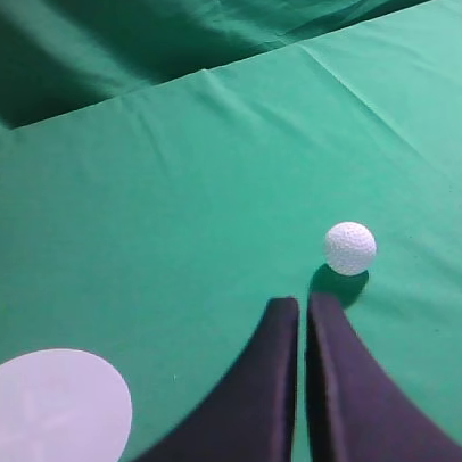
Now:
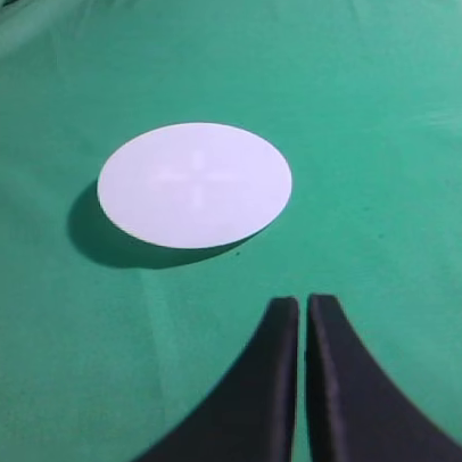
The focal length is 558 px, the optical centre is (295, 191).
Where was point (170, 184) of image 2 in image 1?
[6, 447]
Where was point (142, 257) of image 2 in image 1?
out of view
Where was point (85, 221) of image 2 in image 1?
out of view
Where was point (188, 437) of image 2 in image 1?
on the gripper
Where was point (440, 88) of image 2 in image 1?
[253, 244]
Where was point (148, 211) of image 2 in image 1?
out of view
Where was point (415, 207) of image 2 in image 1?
hidden
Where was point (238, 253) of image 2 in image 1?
out of view
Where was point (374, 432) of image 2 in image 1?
on the gripper
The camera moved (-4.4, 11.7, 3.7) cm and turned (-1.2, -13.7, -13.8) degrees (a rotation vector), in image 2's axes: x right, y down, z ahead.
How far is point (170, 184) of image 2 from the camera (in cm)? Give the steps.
In image 1: (6, 447)
Lens distortion: small
With the camera's turn undone = (6, 447) rotated by (1.2, 13.7, 13.8) degrees = (115, 356)
Parallax in y = 356 − 184 = 172 px
Pixels from centre = 356 − 191 = 165 px
Depth = (focal length × move down − pixels from centre × move ahead) ÷ parallax = (558 × 11.7 − 165 × 3.7) ÷ 172 = (6528.6 − 610.5) ÷ 172 = 5918.1 ÷ 172 = 34.4 cm
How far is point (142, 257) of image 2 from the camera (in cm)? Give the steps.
In image 1: out of view, so can't triangulate
Depth ≈ 31.5 cm
